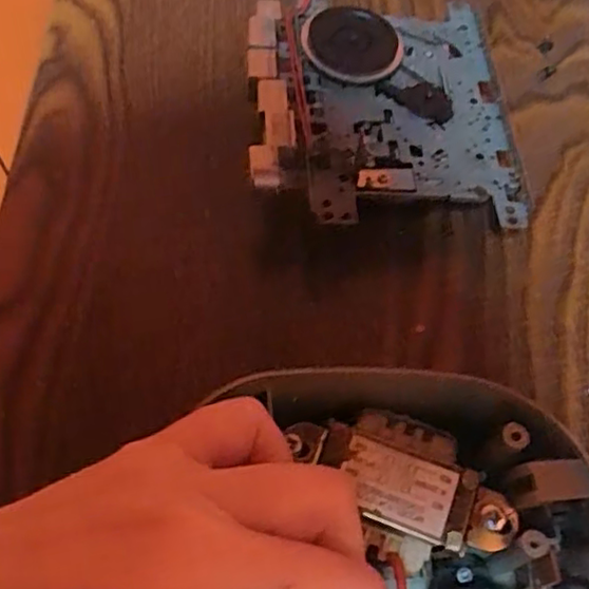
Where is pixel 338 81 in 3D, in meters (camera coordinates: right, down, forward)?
(0.017, -0.082, 0.268)

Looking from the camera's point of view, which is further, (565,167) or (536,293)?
(565,167)

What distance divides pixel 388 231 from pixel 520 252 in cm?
5.0

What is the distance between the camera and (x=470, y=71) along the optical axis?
278 mm

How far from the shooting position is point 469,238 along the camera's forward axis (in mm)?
265

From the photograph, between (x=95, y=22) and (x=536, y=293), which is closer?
(x=536, y=293)

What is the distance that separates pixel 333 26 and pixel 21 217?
142 millimetres

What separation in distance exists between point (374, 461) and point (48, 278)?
0.471ft

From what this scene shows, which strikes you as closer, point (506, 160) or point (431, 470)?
point (431, 470)

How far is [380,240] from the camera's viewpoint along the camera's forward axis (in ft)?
0.880

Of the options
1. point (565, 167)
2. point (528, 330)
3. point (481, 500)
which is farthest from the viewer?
point (565, 167)

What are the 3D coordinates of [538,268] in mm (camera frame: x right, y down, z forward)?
(92, -10, 259)

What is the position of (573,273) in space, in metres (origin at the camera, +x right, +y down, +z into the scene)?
(0.104, -0.008, 0.257)

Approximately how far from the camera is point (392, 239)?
267mm

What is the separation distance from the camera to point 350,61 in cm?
26.8

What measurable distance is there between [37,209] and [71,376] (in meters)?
0.071

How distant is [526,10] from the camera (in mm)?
318

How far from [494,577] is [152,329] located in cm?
14.2

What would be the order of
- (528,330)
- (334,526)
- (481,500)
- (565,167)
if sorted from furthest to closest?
1. (565,167)
2. (528,330)
3. (481,500)
4. (334,526)

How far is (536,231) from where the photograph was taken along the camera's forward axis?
0.870 ft

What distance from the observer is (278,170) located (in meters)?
0.245

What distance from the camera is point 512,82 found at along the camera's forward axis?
11.70 inches

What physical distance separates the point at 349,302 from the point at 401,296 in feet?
0.063
